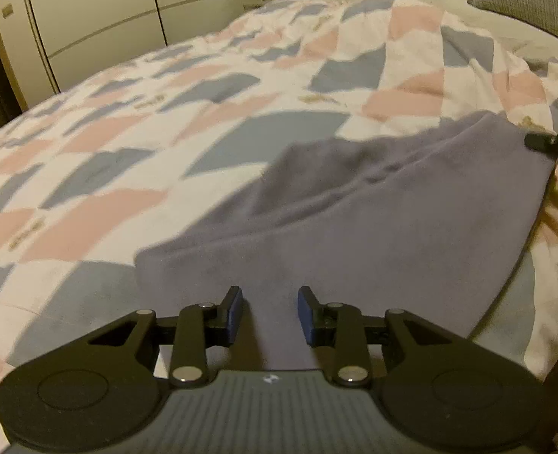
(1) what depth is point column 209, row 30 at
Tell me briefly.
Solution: Point column 209, row 30 sits about 1671mm away.
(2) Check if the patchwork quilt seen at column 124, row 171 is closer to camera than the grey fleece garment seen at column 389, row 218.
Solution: No
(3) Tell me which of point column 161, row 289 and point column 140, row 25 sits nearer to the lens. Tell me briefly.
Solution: Pretty sure it's point column 161, row 289.
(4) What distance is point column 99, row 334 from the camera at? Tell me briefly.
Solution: 71mm from the camera.
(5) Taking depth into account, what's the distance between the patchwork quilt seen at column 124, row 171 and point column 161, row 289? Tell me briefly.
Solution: ~248mm
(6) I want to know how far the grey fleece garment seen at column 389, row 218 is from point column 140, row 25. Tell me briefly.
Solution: It's about 2091mm.
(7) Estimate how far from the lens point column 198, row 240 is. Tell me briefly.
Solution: Approximately 197mm.
